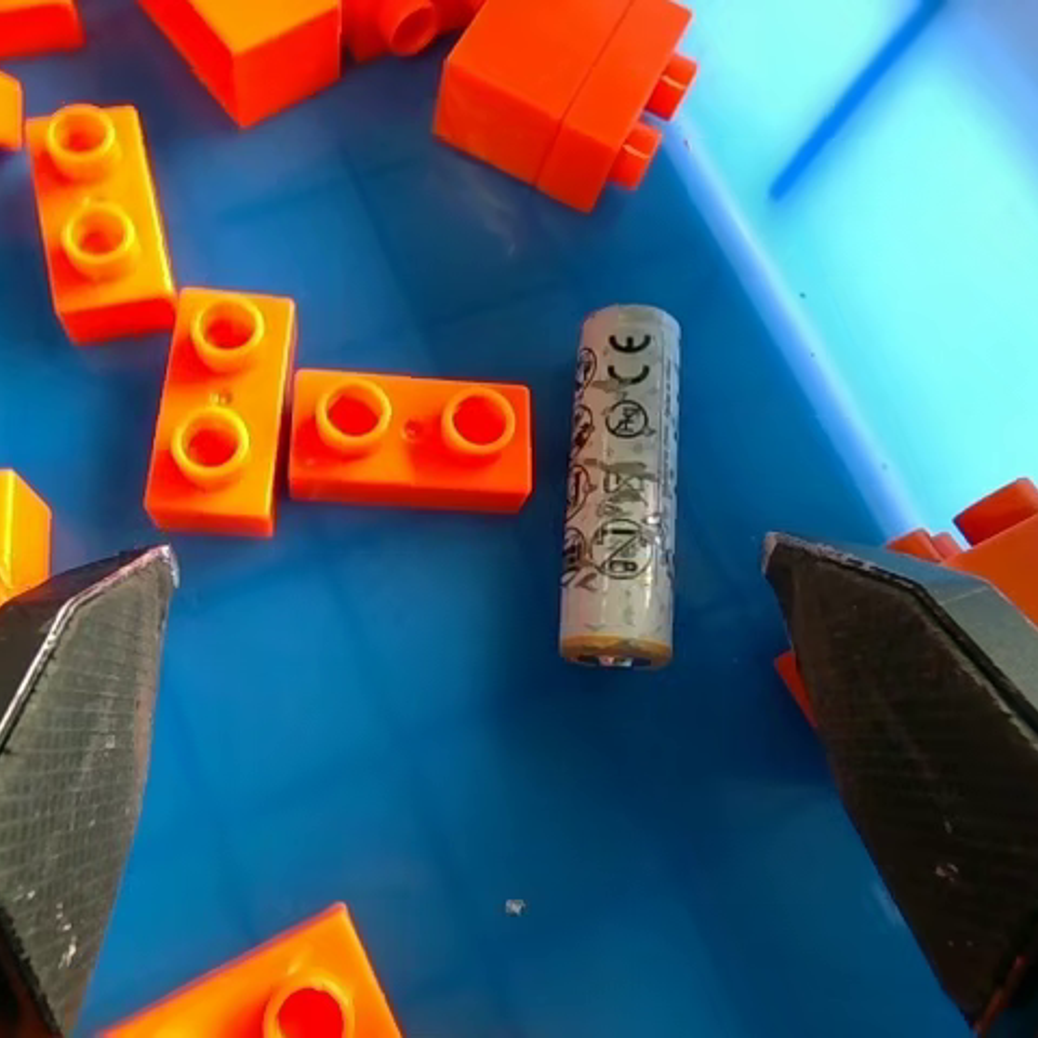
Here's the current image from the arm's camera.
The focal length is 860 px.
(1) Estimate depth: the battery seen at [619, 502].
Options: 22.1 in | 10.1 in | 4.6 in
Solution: 4.6 in
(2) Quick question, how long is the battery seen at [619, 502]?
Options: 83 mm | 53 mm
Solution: 53 mm
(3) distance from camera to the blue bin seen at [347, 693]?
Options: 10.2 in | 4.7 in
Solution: 4.7 in
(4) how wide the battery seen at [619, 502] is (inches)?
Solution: 0.6 in
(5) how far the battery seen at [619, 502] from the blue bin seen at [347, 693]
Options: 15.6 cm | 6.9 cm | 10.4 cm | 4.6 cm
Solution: 4.6 cm
